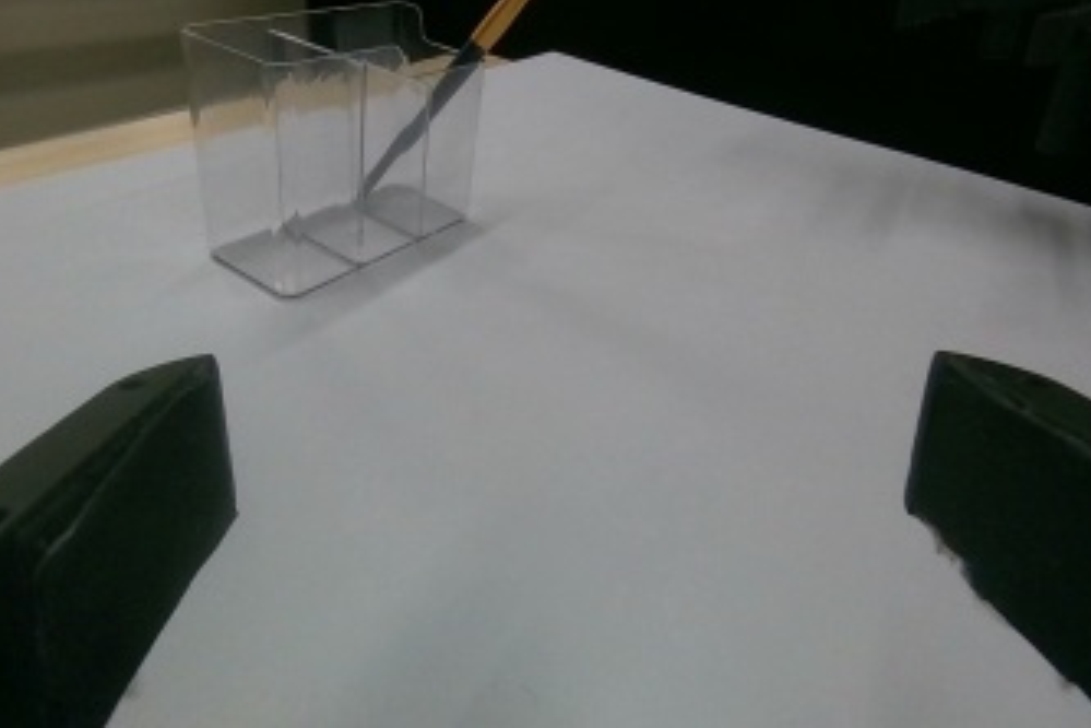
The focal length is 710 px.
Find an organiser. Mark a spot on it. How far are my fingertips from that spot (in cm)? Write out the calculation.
Where the fingertips would meet: at (559, 381), depth ≈ 11.4 cm
Organiser: at (332, 96), depth ≈ 27.7 cm
Ahead = object depth - fingertip depth = 27.7 - 11.4 = 16.3 cm
Right of the fingertips ≈ -7.5 cm
Down from the fingertips ≈ -10.0 cm
Distance = sqrt(ahead^2 + right^2 + down^2) = sqrt(16.3^2 + (-7.5)^2 + (-10.0)^2) = 20.5 cm
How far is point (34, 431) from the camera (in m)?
0.231
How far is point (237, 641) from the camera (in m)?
0.182
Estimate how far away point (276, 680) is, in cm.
17.4
